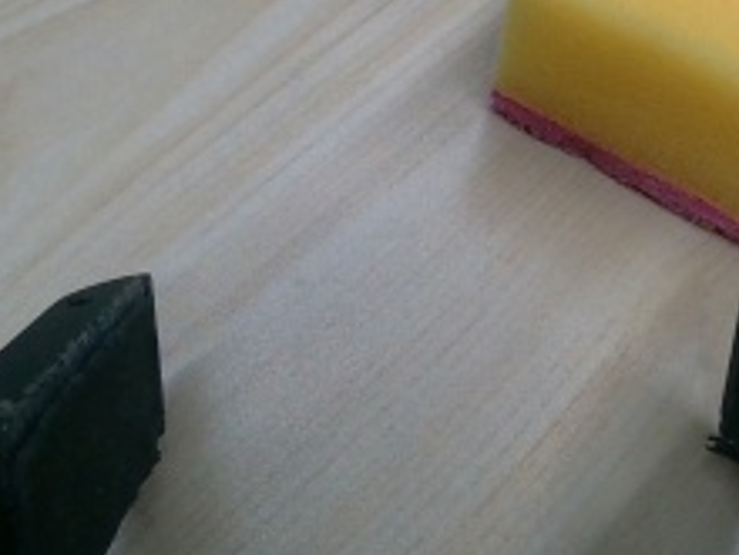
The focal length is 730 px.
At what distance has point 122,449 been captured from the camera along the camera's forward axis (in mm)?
80

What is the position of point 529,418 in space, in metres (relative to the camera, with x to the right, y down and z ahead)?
(0.023, 0.021, 0.107)

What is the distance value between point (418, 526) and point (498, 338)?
3.1cm

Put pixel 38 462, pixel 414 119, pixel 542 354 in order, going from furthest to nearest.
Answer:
1. pixel 414 119
2. pixel 542 354
3. pixel 38 462

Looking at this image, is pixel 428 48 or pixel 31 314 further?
pixel 428 48

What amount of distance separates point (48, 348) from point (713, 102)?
91 millimetres

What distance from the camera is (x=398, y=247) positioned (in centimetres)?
12.0

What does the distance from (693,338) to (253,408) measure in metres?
0.068

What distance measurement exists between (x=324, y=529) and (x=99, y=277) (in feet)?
0.177

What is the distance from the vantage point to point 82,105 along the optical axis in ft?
0.440

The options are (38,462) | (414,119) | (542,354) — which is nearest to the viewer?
(38,462)

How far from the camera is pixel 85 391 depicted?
7.2 cm

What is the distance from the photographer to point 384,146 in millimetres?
129

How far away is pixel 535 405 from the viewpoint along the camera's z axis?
0.353 feet

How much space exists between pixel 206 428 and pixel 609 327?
63 millimetres

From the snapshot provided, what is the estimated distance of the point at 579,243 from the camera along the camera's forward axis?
120 mm

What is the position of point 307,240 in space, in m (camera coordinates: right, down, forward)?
(-0.010, -0.006, 0.121)

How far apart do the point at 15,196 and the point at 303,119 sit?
5.1cm

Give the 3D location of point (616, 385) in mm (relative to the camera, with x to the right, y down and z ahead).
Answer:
(37, 16, 109)

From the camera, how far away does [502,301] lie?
0.115 m

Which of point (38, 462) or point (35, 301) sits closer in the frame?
point (38, 462)

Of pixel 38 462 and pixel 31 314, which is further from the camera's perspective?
pixel 31 314

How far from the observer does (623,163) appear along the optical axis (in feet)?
0.395
